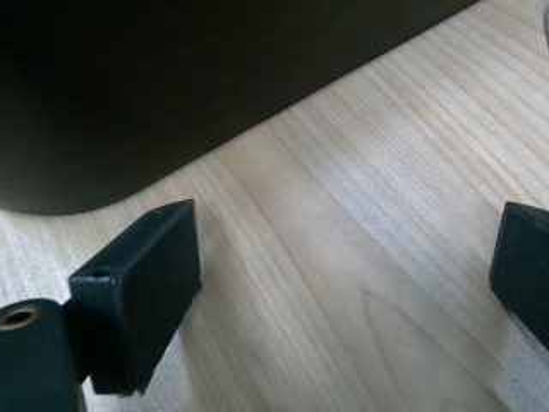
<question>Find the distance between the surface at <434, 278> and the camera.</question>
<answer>Maybe 0.097 m.</answer>
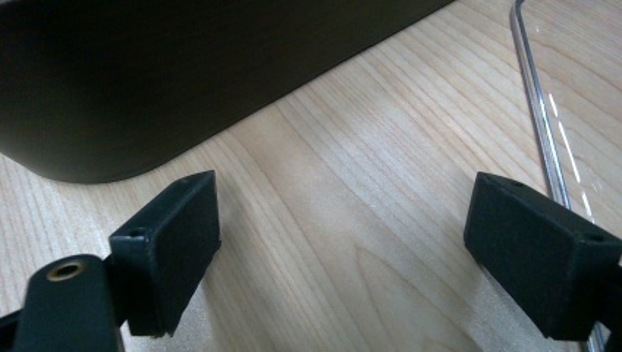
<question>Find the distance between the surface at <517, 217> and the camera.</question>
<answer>Maybe 0.070 m.</answer>
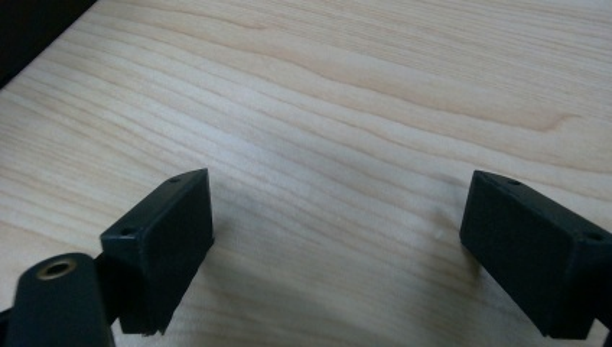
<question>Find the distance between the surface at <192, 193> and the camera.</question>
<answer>Maybe 0.077 m.</answer>
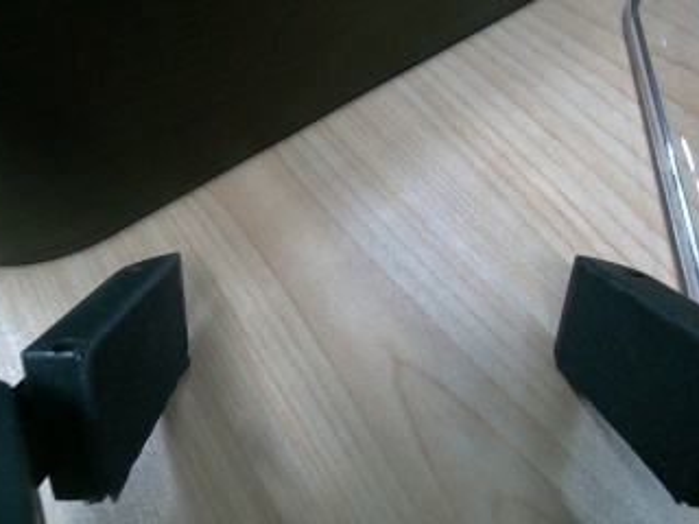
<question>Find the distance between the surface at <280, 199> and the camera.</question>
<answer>Maybe 0.118 m.</answer>
